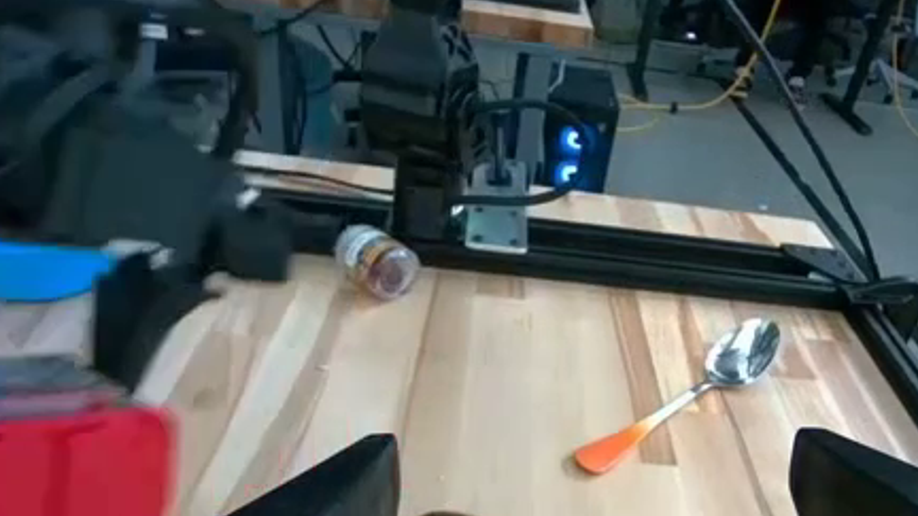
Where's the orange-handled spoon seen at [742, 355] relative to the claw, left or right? right
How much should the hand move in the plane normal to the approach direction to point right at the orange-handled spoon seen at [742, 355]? 4.9 inches right / 4.6 inches down
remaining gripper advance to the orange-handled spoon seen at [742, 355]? 14.1 inches
